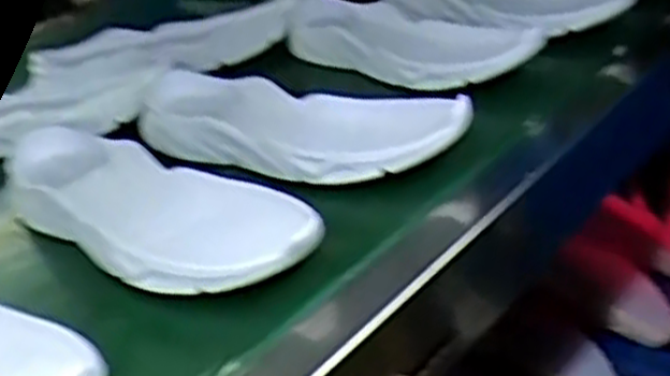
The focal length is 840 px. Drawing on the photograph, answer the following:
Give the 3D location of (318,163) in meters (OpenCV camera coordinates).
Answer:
(-0.011, -0.016, 0.553)

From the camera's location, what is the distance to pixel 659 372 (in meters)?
0.872

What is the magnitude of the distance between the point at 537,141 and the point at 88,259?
0.323 m

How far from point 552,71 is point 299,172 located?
9.37 inches

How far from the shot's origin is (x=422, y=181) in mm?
547

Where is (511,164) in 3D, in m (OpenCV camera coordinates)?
(0.122, -0.016, 0.581)

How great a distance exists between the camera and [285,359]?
0.475m

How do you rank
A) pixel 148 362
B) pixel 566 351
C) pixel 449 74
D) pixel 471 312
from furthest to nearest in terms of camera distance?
1. pixel 471 312
2. pixel 566 351
3. pixel 449 74
4. pixel 148 362

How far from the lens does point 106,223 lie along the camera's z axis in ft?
1.672

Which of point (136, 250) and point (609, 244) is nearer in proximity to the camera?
point (136, 250)

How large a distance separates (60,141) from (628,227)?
579mm

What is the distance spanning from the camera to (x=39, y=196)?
0.548 m

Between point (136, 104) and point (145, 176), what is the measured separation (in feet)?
0.358

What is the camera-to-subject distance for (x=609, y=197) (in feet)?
2.724

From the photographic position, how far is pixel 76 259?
0.533m

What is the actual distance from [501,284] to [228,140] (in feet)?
1.485

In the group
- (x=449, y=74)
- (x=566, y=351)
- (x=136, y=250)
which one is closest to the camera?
(x=136, y=250)

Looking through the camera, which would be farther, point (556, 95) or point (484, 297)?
point (484, 297)

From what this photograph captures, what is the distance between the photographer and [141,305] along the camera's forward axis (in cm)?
48.6

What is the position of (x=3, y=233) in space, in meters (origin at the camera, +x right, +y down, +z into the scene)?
(-0.222, 0.031, 0.574)

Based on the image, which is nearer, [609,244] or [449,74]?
[449,74]

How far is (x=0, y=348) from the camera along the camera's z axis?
1.424 ft

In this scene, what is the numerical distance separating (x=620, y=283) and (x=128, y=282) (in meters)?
0.590
